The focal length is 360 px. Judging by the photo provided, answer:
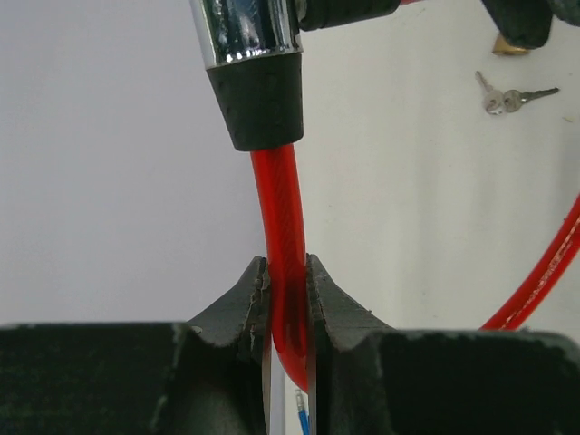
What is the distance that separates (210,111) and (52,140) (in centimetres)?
23.6

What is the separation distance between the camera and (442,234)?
0.38 meters

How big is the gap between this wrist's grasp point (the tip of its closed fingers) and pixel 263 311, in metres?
0.06

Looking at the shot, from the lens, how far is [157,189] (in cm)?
55.0

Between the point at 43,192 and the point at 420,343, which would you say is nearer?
the point at 420,343

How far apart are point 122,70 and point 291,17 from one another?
0.53 metres

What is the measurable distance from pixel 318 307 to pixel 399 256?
36.6 centimetres

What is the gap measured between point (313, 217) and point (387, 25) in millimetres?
286

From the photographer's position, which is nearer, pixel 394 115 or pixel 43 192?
pixel 394 115

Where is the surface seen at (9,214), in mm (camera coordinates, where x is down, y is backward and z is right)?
(-9, -449, -359)

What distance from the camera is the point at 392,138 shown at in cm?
43.8

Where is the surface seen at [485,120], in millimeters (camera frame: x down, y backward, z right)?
(-99, -344, 191)

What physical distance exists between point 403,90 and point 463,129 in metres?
0.10

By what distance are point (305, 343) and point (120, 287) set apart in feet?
1.57

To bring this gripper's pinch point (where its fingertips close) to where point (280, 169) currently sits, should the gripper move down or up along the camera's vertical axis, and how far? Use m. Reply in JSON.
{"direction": "up", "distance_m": 0.032}

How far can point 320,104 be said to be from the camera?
0.55m

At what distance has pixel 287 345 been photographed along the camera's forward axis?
0.12 meters

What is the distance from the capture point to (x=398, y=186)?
1.415 ft

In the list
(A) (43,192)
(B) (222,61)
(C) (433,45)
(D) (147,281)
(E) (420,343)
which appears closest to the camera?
(E) (420,343)

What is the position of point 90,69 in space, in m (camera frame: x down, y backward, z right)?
(-0.215, -0.497, -0.283)

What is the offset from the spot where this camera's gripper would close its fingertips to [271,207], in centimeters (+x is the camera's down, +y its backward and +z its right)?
(-2.2, 4.7, -0.6)

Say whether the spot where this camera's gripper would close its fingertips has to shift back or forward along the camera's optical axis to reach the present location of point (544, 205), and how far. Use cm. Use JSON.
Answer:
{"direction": "forward", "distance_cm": 15.5}

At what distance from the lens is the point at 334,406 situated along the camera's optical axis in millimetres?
59

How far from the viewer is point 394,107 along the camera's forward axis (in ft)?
1.43

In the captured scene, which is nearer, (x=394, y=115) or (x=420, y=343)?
(x=420, y=343)

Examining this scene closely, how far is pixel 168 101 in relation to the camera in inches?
21.97

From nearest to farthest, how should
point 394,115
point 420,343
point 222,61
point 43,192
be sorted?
point 420,343 < point 222,61 < point 394,115 < point 43,192
